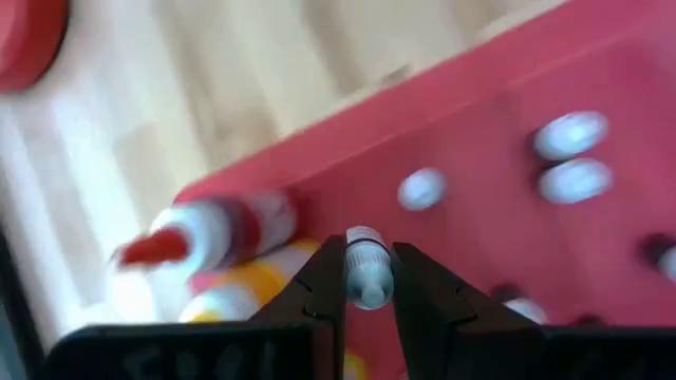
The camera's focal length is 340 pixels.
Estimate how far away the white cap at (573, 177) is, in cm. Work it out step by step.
Real span ≈ 1.7 cm
Opposite edges: (568, 161), (582, 200)
Span in the image = √((582 − 568)² + (200 − 161)²) = 41 px
Depth = focal length × real span ÷ span in the image = 340 × 1.7 ÷ 41 = 14.1 cm
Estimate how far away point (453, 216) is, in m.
0.193
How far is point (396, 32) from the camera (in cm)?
19.6
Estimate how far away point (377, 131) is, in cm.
20.2
